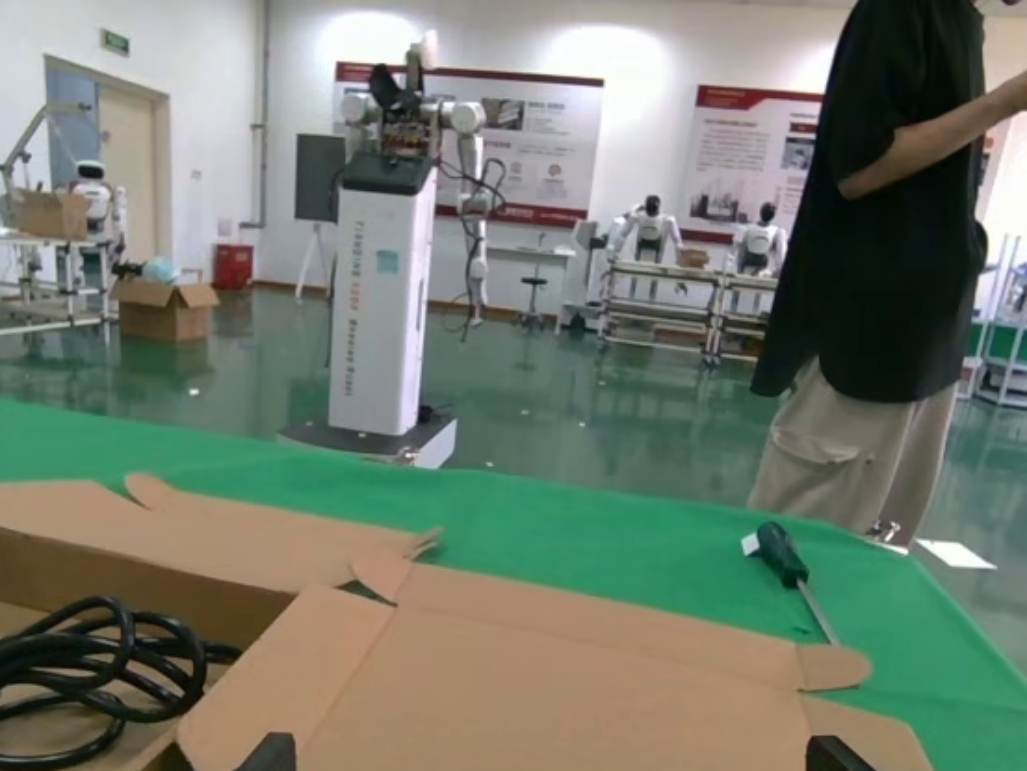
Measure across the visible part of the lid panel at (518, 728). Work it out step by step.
Actual span ≈ 34.7 cm
Edges: (181, 728), (910, 728)
Span in pixels = 910 - 181 = 729 px
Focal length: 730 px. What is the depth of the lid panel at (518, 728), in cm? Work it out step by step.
Depth = focal length * actual span / span in pixels = 730 * 34.7 / 729 = 34.7 cm
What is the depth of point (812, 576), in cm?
65.6
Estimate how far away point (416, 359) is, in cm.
264.2
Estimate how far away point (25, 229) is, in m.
4.378
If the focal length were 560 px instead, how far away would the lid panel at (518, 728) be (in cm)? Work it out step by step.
Depth = focal length * actual span / span in pixels = 560 * 34.7 / 729 = 26.7 cm
